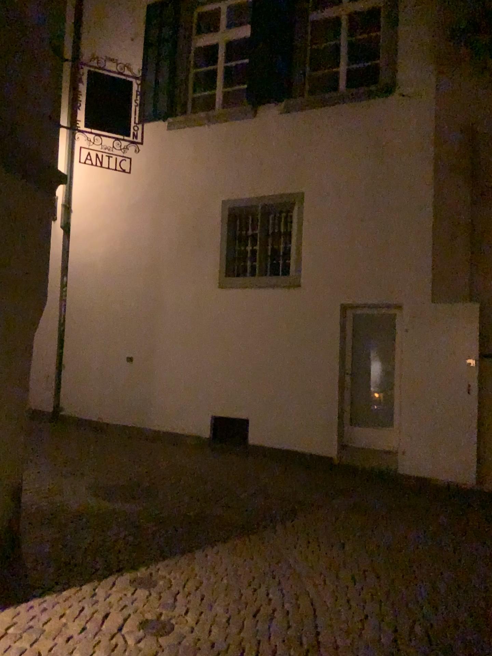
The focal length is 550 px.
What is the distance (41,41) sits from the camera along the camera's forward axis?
425 centimetres

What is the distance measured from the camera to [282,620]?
3.35 metres

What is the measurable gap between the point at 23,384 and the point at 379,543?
3234 mm

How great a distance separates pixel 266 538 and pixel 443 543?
155cm

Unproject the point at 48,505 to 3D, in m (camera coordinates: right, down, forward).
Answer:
(-1.72, 1.61, 4.78)

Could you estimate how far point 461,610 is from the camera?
358 centimetres

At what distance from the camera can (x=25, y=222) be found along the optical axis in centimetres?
406

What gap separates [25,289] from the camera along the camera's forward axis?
4.11 meters

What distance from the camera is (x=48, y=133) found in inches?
171

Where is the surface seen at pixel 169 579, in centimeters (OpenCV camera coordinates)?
(-53, 181, 382)

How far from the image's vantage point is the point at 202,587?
3.74 m

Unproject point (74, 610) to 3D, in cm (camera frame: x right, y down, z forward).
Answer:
(-103, 174, 330)

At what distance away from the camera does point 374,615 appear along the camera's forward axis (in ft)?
11.4

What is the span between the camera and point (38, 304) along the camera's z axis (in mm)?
4258
